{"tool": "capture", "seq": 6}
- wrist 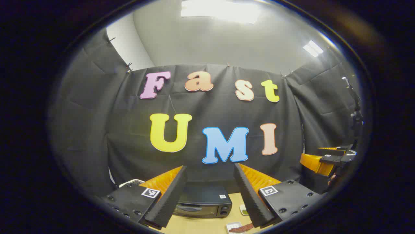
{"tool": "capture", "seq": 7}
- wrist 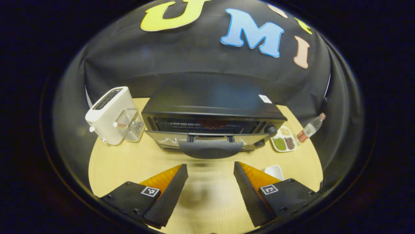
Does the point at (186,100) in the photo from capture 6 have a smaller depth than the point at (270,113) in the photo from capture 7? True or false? False
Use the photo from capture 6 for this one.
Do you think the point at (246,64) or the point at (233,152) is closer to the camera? The point at (233,152)
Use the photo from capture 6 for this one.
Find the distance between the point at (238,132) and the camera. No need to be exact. Roughly 79 cm
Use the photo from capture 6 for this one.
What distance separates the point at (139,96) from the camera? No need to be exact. Roughly 83 cm
